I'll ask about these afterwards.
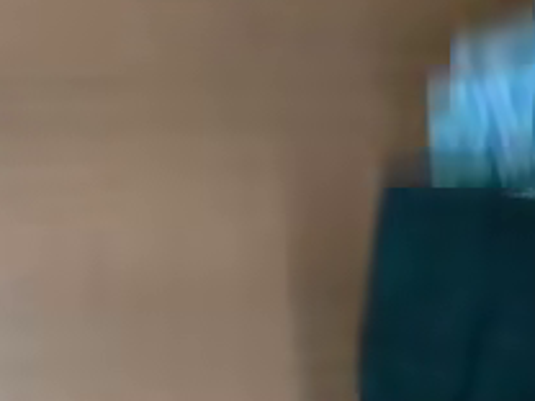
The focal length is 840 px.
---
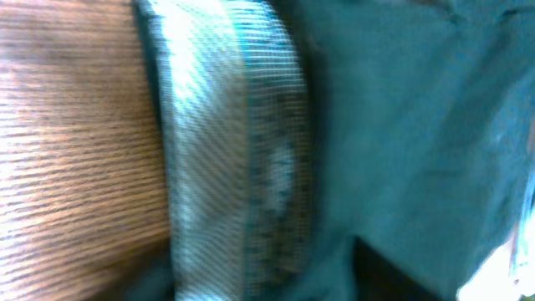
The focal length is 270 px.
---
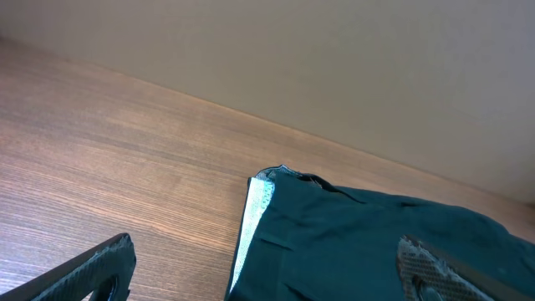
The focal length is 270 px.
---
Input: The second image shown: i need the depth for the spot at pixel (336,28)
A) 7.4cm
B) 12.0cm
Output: B
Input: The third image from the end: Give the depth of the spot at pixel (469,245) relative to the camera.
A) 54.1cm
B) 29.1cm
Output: B
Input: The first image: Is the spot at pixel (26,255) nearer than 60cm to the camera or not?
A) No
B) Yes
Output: B
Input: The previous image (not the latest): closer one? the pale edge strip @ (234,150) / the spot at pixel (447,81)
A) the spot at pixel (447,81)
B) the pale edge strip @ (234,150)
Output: B
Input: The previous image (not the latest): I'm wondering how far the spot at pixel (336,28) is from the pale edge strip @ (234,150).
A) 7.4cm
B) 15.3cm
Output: A
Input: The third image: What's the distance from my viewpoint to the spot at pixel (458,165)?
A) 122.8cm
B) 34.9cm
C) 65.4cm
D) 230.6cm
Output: C
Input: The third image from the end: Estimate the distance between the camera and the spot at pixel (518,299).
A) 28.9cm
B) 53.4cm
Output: A
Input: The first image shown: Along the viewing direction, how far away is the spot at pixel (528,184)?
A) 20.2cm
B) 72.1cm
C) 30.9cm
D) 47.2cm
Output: C
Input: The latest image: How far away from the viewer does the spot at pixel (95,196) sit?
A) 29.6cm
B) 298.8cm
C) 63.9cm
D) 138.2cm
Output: A
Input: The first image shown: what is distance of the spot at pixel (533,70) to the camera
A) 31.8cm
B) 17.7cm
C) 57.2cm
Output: A
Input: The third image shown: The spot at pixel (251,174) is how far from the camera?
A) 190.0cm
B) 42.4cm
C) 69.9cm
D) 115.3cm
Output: B
